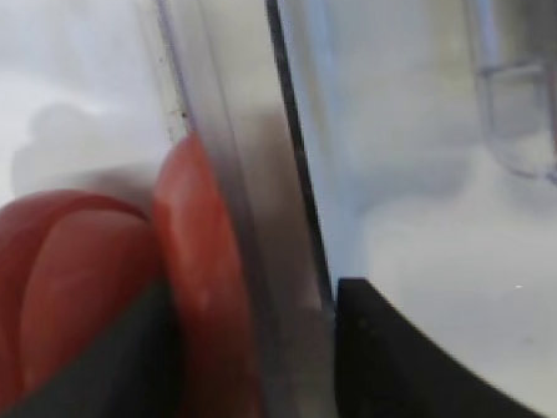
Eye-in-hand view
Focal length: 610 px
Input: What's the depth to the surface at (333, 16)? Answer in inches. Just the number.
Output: 5.6
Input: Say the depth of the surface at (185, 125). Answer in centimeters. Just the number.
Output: 15.6
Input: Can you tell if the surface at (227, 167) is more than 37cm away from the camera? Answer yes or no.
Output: no
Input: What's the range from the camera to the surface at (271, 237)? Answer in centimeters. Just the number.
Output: 16.5
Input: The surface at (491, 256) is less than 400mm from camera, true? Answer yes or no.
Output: yes
